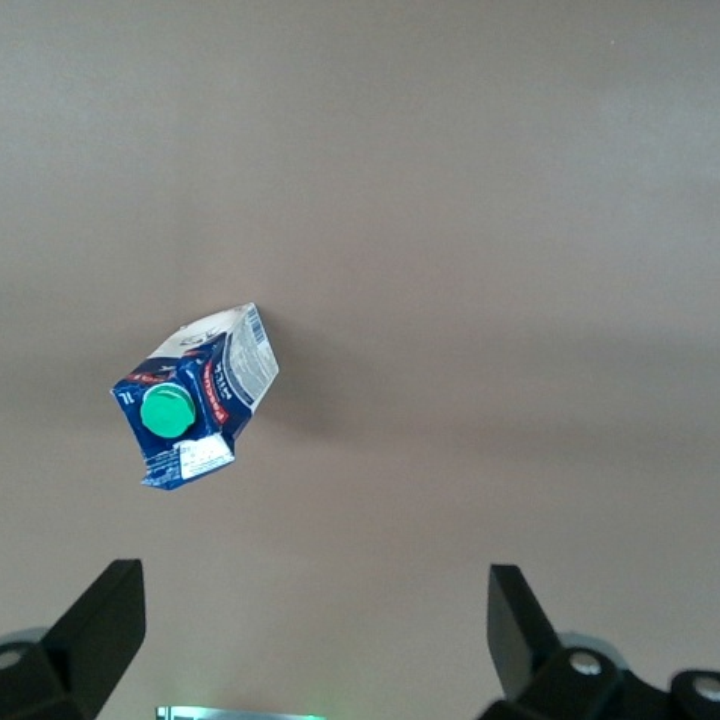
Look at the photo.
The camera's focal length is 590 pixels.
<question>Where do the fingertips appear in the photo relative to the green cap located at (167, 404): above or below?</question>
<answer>below</answer>
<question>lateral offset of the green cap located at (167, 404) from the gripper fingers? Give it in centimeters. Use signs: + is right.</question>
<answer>-10.5</answer>
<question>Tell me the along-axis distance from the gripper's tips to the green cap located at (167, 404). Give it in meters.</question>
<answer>0.196</answer>
